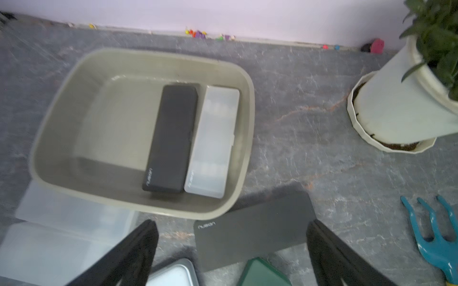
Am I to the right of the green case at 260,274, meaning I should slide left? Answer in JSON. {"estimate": false}
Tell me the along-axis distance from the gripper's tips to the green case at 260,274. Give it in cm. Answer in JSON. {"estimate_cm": 6.7}
